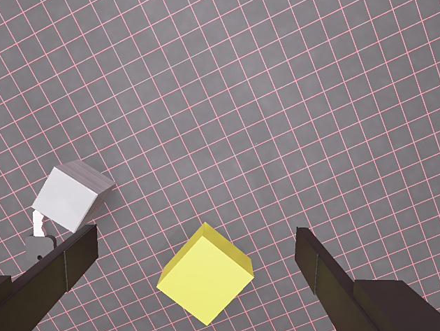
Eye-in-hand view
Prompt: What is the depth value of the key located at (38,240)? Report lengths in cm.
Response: Close to 19.8 cm.

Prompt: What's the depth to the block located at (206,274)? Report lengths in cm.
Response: The camera is 17.9 cm from the block located at (206,274).

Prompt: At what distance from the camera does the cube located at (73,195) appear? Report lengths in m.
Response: Somewhere near 0.165 m.

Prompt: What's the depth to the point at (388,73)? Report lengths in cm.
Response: 17.7 cm.

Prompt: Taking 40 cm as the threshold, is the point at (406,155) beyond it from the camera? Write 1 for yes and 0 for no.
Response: 0

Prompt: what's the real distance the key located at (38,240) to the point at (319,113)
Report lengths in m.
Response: Close to 0.212 m.

